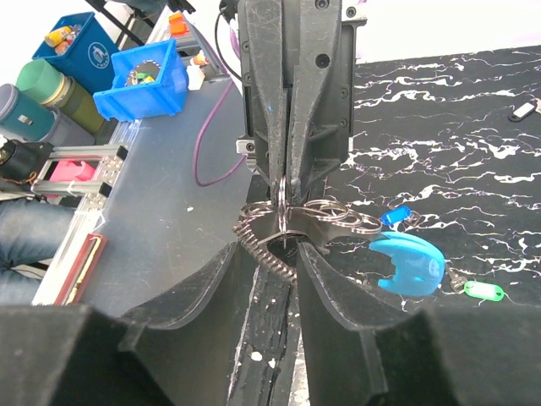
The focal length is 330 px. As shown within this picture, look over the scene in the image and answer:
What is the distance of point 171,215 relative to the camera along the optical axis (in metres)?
0.718

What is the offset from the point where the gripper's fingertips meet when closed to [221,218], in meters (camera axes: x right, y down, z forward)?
(-0.097, 0.005, 0.520)

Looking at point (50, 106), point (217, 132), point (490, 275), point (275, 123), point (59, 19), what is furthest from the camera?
point (59, 19)

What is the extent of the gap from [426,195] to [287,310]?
0.989 ft

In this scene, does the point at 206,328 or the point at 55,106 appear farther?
the point at 55,106

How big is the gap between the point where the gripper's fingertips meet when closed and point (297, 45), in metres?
0.115

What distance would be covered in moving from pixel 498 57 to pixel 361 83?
25.5 cm

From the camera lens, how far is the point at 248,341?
544 millimetres

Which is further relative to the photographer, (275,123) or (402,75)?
(402,75)

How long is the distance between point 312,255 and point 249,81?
130 millimetres

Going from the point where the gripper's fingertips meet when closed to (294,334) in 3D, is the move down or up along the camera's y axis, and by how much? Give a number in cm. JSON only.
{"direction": "down", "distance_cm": 18.6}

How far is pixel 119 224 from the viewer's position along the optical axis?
0.759m

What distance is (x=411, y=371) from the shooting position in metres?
0.036

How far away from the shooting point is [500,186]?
521 millimetres

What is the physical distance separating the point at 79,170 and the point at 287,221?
893 mm

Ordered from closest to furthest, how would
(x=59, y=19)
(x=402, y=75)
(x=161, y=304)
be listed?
1. (x=161, y=304)
2. (x=402, y=75)
3. (x=59, y=19)

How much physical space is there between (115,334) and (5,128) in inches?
90.25

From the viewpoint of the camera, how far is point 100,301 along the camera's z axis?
67.9 cm

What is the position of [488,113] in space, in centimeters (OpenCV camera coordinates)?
(38.5, -16.4, 58.2)

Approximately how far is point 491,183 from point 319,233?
49.8cm

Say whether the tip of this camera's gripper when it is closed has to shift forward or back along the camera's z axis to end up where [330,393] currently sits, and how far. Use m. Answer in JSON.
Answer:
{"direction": "back", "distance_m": 0.080}

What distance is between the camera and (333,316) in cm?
7.0

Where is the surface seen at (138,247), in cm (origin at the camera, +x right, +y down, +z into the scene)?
(-28.5, 8.8, 71.0)

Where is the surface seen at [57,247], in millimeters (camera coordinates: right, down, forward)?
(-550, 105, 844)

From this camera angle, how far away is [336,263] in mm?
556

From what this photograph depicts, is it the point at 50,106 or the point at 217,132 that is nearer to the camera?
the point at 217,132

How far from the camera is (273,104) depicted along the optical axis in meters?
0.170
